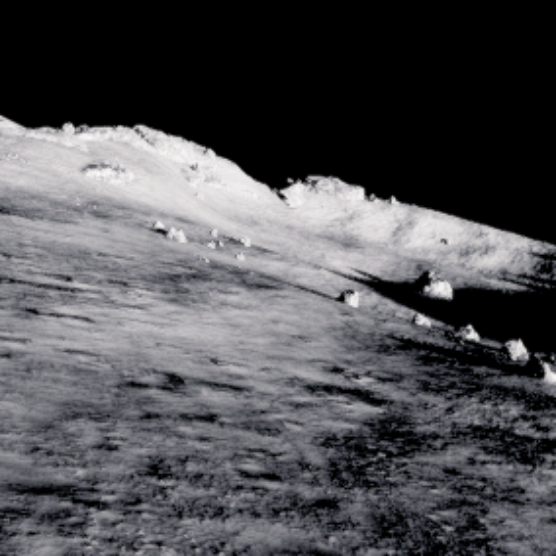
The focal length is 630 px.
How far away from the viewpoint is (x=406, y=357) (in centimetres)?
3311

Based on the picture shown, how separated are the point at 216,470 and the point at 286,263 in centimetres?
6462

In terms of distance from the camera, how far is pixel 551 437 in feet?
78.9

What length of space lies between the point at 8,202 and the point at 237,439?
4759 centimetres

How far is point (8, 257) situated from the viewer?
27.4 meters

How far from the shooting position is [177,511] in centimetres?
938

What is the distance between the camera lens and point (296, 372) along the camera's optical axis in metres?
22.6

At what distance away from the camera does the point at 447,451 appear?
1840cm

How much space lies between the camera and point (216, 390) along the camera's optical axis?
1706 centimetres

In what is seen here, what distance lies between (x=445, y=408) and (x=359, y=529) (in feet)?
44.7

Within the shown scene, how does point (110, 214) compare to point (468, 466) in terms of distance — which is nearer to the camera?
point (468, 466)

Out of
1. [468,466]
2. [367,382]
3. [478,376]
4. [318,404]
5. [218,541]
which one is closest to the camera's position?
[218,541]

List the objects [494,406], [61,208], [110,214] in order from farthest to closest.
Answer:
[110,214] > [61,208] > [494,406]

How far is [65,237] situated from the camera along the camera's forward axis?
40276mm

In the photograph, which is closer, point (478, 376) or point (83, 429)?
point (83, 429)

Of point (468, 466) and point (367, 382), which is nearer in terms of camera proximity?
point (468, 466)

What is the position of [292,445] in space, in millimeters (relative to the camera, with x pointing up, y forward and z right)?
(-3747, 14426, 189)

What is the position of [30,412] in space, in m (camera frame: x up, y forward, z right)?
(-2.58, 11.39, -4.78)

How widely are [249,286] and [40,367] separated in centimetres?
2855

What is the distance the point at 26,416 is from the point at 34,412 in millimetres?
316

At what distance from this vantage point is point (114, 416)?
502 inches

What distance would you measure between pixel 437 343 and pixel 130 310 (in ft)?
72.5

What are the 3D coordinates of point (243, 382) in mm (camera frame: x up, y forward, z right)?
(-3115, 18827, -1173)
